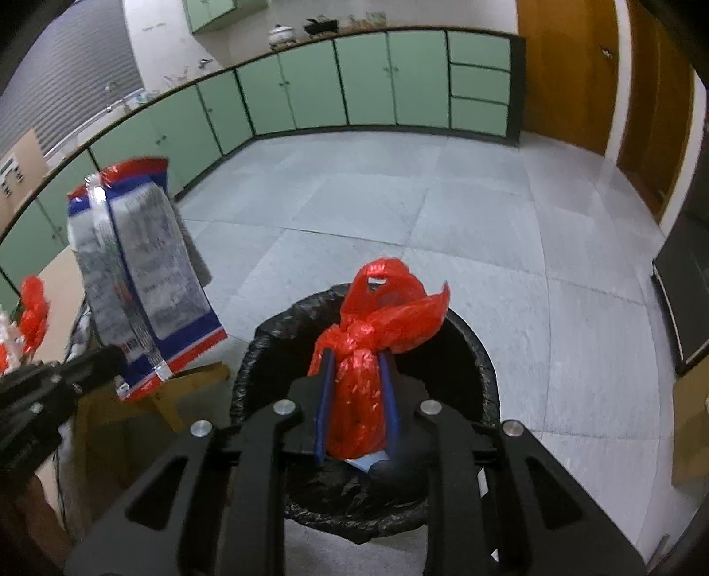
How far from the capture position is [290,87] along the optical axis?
1.58 meters

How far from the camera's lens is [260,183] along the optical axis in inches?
55.25

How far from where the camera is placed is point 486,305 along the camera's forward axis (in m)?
0.69

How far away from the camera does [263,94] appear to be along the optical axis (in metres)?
1.67

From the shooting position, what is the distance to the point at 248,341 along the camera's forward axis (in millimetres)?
733

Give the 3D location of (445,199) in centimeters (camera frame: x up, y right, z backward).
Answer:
(37.6, 36.3, -103.7)

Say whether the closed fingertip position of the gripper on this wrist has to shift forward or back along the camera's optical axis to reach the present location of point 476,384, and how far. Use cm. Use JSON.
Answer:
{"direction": "forward", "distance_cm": 16.4}

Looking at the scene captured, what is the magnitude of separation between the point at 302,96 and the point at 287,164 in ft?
2.23

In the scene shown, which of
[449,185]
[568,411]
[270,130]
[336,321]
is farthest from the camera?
[270,130]

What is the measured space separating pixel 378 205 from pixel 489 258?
494 mm

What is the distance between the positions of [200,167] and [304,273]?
152.3cm

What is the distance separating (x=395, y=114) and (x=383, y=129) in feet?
0.52

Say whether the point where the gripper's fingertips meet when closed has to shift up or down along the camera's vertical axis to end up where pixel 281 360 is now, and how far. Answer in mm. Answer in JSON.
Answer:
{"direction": "down", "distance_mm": 68}

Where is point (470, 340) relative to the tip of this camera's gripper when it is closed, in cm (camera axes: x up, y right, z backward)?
(-2.7, 14.1, -18.9)

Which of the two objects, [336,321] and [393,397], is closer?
[393,397]

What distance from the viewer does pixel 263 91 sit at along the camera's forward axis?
1652mm

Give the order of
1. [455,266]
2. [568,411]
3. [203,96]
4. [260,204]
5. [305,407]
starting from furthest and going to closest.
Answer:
[203,96] > [260,204] > [455,266] > [568,411] > [305,407]

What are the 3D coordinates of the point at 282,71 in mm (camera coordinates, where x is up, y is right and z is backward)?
(1625, -561, -1473)

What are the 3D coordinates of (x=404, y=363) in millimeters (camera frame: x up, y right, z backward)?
(-121, 78, -436)

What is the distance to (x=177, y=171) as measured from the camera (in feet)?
4.77

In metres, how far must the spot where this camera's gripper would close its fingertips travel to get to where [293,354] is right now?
0.29

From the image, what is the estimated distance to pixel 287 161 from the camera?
5.063 ft

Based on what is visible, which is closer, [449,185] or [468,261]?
[468,261]

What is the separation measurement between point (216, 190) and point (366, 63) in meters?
1.28

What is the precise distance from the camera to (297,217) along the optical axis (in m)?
1.10

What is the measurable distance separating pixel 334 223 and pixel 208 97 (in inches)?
65.01

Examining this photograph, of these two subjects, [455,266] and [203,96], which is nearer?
[455,266]
